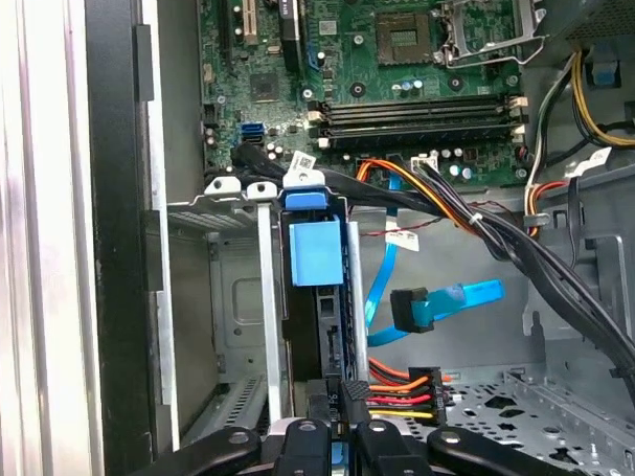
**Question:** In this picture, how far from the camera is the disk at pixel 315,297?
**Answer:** ~0.178 meters.

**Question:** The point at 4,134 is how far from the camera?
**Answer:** ~0.338 meters.

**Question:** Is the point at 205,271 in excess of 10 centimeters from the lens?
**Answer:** Yep.

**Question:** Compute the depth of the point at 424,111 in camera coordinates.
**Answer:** ~0.310 meters.

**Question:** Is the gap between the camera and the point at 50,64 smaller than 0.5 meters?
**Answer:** Yep.

